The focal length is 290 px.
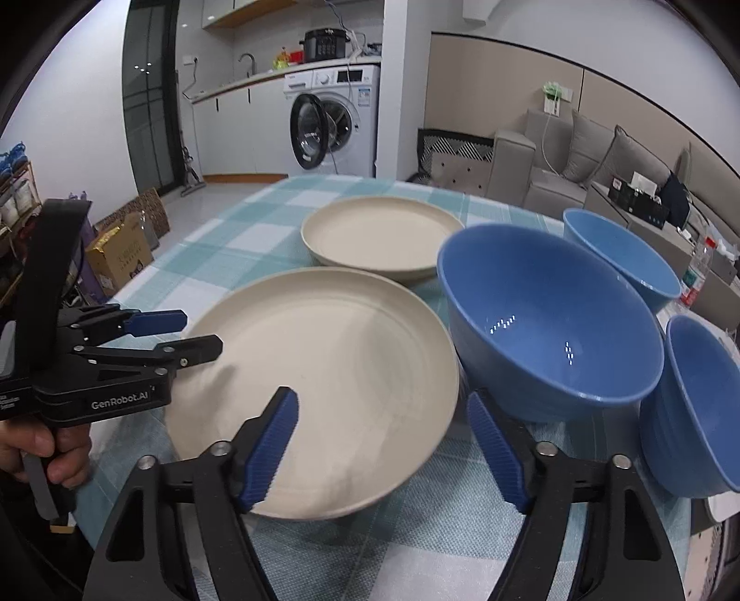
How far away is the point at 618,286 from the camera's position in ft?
0.564

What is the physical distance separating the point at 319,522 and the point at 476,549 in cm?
9.1

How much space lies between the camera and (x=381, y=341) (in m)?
0.216

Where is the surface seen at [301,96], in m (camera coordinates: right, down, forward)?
(-0.449, -1.233, 1.153)

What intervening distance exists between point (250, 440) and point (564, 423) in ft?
0.683

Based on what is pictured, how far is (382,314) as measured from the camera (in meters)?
0.232

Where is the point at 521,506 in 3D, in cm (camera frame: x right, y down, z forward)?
(3.8, 5.1, 5.8)

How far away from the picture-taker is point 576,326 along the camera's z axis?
202mm

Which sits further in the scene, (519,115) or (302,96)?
(519,115)

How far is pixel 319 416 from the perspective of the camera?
17.3cm

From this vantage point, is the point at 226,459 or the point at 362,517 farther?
the point at 362,517

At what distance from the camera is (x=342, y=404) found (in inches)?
7.09

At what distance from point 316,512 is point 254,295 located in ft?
0.596

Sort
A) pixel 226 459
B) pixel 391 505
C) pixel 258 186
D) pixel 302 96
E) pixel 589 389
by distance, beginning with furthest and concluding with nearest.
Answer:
1. pixel 258 186
2. pixel 302 96
3. pixel 589 389
4. pixel 391 505
5. pixel 226 459

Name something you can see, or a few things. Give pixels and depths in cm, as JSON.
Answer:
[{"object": "big blue bowl", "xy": [550, 319], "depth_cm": 21.7}]

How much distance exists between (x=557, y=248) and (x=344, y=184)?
1.426 ft

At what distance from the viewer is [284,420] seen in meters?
0.093

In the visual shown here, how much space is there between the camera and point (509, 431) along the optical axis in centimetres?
7.9
